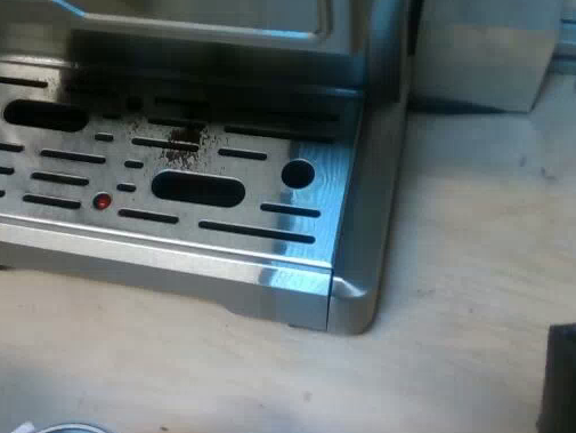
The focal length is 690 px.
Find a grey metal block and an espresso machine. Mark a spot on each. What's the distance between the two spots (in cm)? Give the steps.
Grey metal block: at (486, 38), depth ~ 40.2 cm
Espresso machine: at (372, 162), depth ~ 39.8 cm
Offset across the image ~ 9.7 cm
Depth offset = 40.2 - 39.8 = 0.4 cm
Distance = sqrt(offset across the image**2 + depth offset**2) = sqrt(9.7**2 + 0.4**2) = 9.7 cm
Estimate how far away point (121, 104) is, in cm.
43.8
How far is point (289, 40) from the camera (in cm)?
21.8
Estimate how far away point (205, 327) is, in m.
0.429
